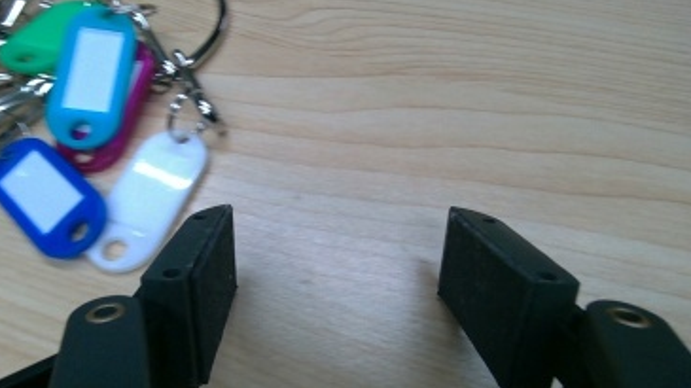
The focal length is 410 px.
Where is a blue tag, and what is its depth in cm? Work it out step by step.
Position in the image: (42, 192)
Endpoints: (19, 224), (75, 168)
Size in the image = √((75 - 19)² + (224 - 168)²) = 79 px
Actual size ≈ 2.1 cm
Depth = focal length · actual size / size in the image = 410 · 2.1 / 79 = 10.9 cm
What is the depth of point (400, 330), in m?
0.104
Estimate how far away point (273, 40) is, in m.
0.154
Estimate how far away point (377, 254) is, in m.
0.114
